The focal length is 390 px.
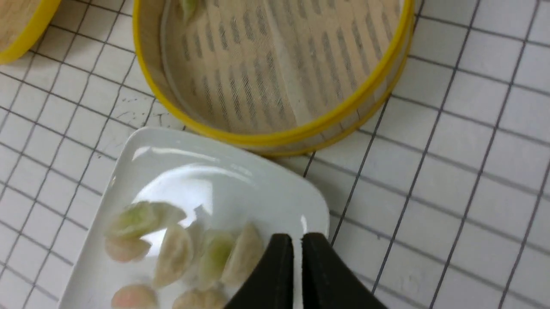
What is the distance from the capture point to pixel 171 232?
0.37m

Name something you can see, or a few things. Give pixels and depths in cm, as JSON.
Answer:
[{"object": "basket", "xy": [275, 137], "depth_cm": 30.9}]

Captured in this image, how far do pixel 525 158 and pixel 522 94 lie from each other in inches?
2.16

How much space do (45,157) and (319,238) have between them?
447 mm

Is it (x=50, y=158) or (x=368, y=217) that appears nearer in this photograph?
(x=368, y=217)

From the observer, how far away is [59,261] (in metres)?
0.42

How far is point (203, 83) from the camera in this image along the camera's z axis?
386 mm

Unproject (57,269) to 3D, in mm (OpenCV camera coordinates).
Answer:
(-244, 117, 424)

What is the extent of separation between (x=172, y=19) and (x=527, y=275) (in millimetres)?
394

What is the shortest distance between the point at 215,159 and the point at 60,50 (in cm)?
25.8

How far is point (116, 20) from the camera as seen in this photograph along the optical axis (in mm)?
461

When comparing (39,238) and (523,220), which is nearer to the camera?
(523,220)

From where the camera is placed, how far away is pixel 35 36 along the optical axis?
421mm

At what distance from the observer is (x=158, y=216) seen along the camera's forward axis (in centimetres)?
38.6

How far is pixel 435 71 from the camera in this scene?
35.4 cm

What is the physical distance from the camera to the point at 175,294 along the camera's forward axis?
1.231ft

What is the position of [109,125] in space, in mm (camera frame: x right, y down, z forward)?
(-194, -40, 438)
